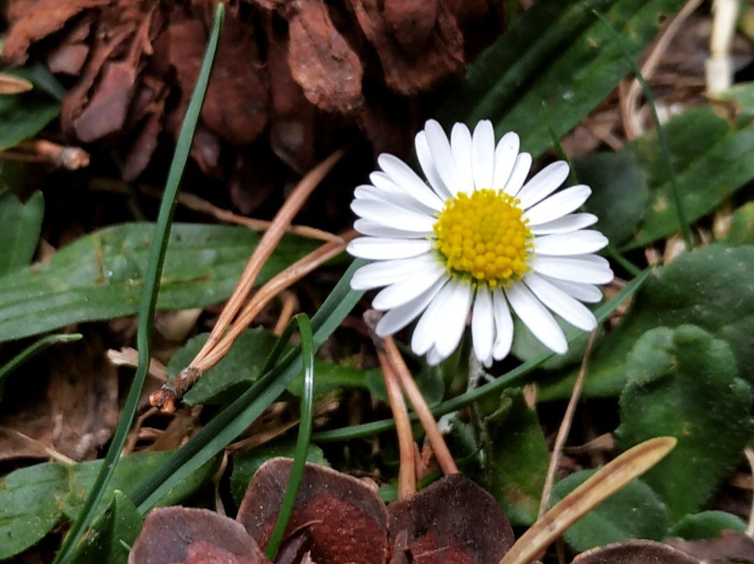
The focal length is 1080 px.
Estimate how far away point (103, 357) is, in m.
0.11
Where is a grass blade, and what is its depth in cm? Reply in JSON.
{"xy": [483, 389], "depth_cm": 9.6}
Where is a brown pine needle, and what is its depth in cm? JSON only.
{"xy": [267, 249], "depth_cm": 10.7}
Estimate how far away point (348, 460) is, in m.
0.10
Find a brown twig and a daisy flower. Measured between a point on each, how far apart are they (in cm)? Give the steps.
Brown twig: pixel (565, 429), depth ≈ 10.0 cm
Daisy flower: pixel (477, 244), depth ≈ 9.0 cm
Gap in the image plane ≈ 1.9 cm
Depth gap = 10.0 - 9.0 = 1.0 cm
Distance = √(gap in the image plane² + depth gap²) = √(1.9² + 1.0²) = 2.1 cm
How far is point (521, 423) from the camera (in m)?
0.10
